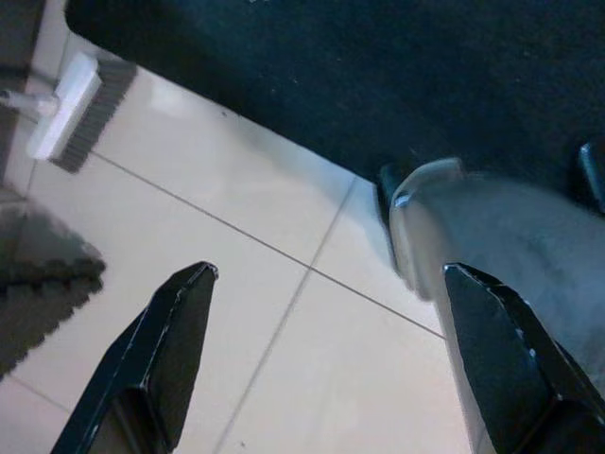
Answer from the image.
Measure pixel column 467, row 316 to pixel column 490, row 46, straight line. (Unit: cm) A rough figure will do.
59 centimetres
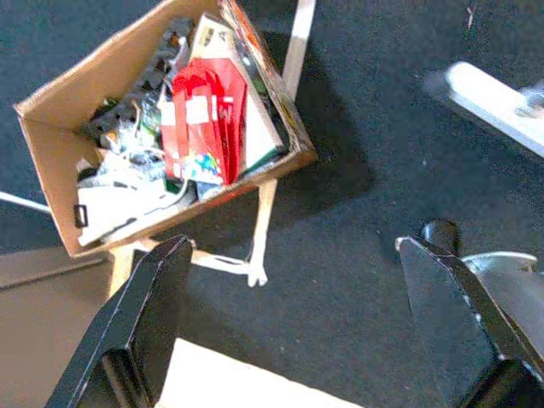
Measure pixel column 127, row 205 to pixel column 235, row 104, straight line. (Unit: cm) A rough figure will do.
31 centimetres
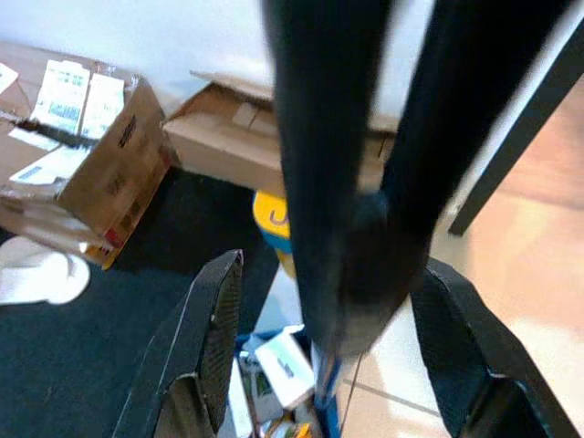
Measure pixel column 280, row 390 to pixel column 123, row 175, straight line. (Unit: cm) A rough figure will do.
51 centimetres
